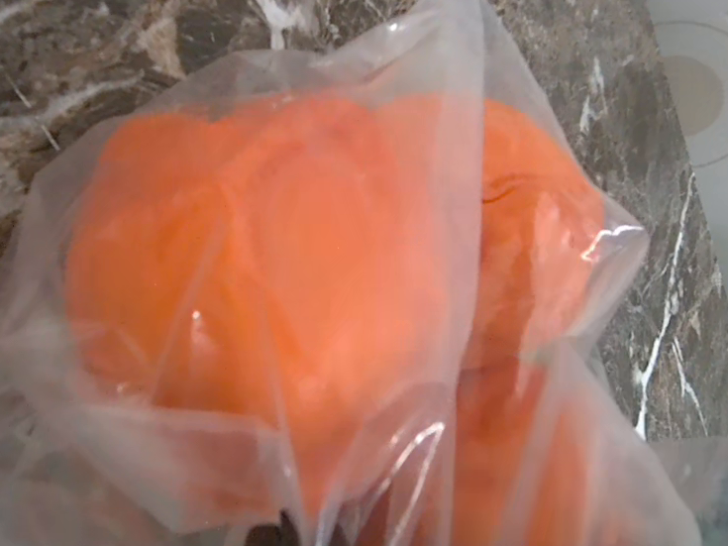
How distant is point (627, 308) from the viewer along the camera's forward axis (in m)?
0.357

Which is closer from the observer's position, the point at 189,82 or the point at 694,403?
the point at 189,82

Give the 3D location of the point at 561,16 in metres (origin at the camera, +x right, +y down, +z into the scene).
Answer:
(0.092, -0.115, 0.314)

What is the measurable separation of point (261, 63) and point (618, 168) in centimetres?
23.9

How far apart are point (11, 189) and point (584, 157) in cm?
26.8

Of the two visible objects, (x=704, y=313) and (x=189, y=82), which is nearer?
(x=189, y=82)

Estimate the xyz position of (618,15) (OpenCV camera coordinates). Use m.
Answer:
(0.137, -0.133, 0.365)

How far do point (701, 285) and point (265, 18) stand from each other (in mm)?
356

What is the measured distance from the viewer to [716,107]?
480 millimetres

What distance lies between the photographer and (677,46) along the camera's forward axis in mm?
469

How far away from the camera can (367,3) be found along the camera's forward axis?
0.697 feet

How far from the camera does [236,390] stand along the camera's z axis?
10.4 centimetres

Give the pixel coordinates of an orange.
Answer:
[274,250]

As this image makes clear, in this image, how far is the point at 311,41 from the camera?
193mm

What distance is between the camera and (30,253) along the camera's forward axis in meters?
0.130

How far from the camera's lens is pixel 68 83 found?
138 millimetres

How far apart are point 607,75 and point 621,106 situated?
2.0 cm
